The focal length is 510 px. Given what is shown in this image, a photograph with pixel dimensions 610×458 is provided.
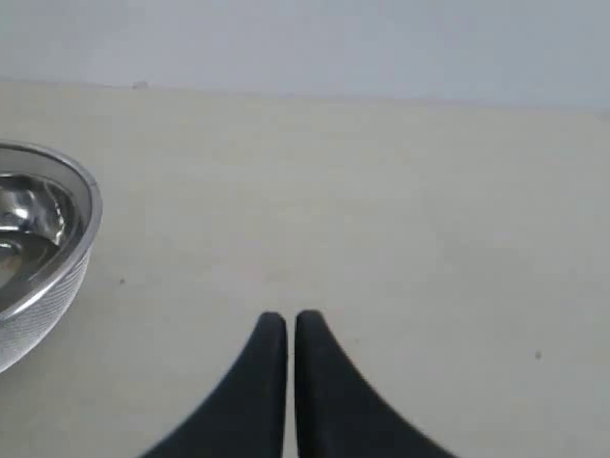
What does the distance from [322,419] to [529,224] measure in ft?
1.447

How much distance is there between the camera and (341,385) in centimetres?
8.6

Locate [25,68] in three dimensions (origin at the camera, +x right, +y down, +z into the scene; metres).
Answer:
(-0.365, -0.210, 0.658)

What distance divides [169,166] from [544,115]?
474mm

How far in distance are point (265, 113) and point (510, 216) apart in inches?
12.25

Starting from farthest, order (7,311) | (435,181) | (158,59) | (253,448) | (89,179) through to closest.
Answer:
(158,59)
(435,181)
(89,179)
(7,311)
(253,448)

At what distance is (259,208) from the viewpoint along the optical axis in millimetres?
466

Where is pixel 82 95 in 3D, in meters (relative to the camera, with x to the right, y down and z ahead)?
(-0.283, -0.171, 0.644)

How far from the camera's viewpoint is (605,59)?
0.628 meters

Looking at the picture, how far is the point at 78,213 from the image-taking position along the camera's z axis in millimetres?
330

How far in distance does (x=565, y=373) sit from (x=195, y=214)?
12.08 inches

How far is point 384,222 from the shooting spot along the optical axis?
0.459 m

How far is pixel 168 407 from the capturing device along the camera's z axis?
0.301 m

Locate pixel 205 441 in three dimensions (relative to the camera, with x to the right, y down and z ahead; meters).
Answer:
(-0.013, 0.028, 0.069)

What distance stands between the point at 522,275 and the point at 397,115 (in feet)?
0.970

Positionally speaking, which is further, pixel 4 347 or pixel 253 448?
pixel 4 347

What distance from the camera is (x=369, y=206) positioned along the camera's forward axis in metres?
0.479

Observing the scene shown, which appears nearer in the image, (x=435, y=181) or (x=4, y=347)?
(x=4, y=347)

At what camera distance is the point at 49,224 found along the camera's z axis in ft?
1.146

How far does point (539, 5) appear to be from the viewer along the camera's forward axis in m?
0.589

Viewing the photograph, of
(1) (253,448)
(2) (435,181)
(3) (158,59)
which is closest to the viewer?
(1) (253,448)

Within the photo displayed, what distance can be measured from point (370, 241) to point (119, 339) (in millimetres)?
212

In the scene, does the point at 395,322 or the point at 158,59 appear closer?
the point at 395,322
